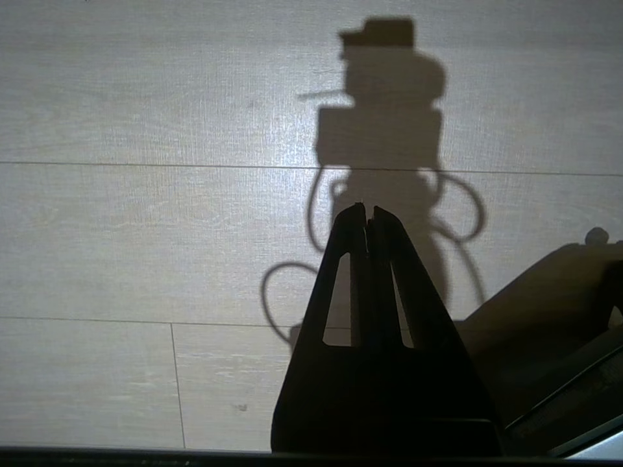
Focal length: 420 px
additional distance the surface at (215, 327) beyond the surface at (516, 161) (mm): 78
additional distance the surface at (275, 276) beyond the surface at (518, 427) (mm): 189
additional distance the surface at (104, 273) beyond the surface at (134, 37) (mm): 78
